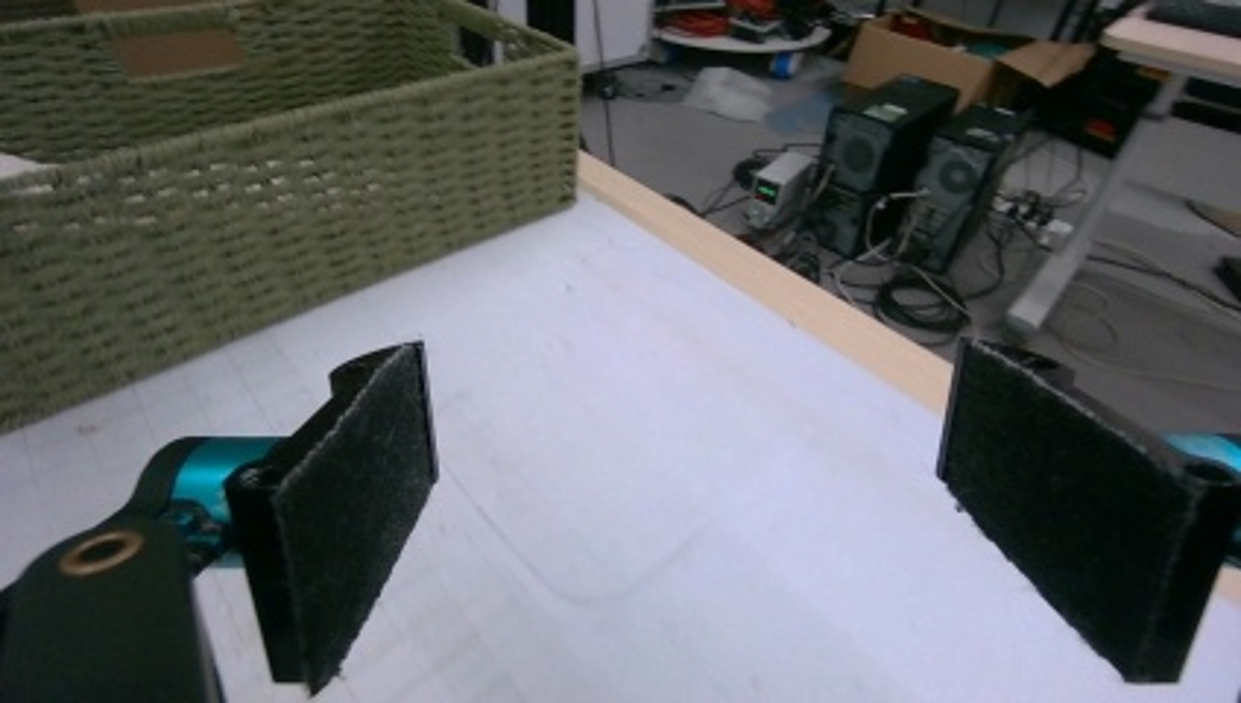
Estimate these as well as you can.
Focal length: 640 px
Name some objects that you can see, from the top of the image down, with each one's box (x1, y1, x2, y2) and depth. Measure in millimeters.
green woven basket: [0, 0, 580, 428], 359 mm
cardboard box: [843, 9, 1095, 111], 2075 mm
white desk: [1007, 12, 1241, 334], 977 mm
black computer tower: [820, 76, 957, 193], 1478 mm
black computer tower: [901, 105, 1027, 272], 1457 mm
white power supply box: [746, 152, 817, 228], 1653 mm
black cable: [732, 155, 770, 190], 2028 mm
white desk: [0, 158, 1241, 703], 320 mm
black computer tower: [802, 185, 899, 258], 1628 mm
black cable: [875, 272, 969, 334], 1494 mm

